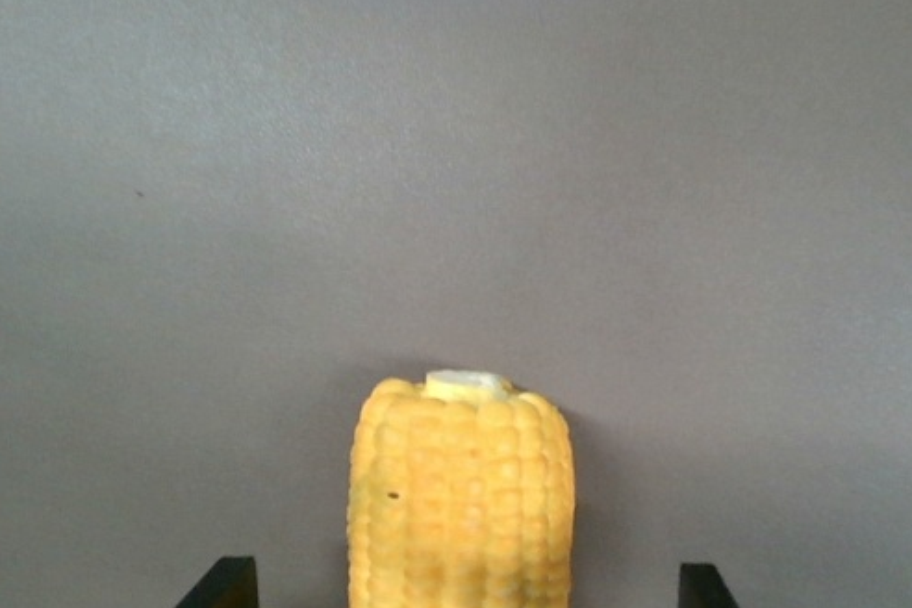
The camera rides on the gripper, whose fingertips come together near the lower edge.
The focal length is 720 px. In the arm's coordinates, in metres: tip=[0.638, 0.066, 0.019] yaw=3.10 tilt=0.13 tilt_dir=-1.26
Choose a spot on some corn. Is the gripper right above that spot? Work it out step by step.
Corn: pixel (462, 558)
Going straight down, the gripper lands at: (474, 579)
Offset right in the picture: about 0.001 m
Offset up in the picture: about 0.012 m
Picture right, in the arm's axes = (cos(yaw), sin(yaw)) = (cos(3.10), sin(3.10)) = (-0.999, 0.042)
Picture up, in the arm's axes = (-sin(yaw), cos(yaw)) = (-0.042, -0.999)
Move = offset right * picture right + offset up * picture up = 0.001 * (-0.999, 0.042) + 0.012 * (-0.042, -0.999) = (-0.002, -0.012) m
Goal = tip + move = (0.638, 0.066) + (-0.002, -0.012) = (0.636, 0.054) m
Length of the move = sqrt((-0.002)^2 + (-0.012)^2) = 0.012 m
Lined up (within 0.02 m)? 0.012 < 0.02, so yes
